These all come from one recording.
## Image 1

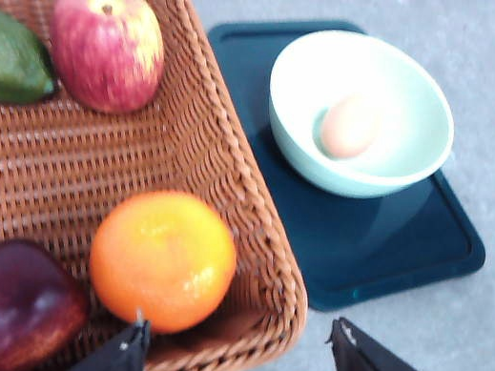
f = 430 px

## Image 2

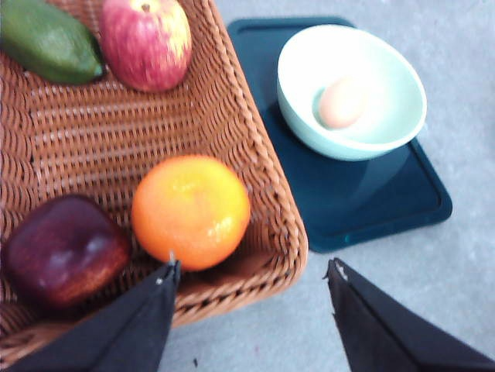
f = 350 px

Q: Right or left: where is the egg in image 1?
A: right
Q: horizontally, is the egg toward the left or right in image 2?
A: right
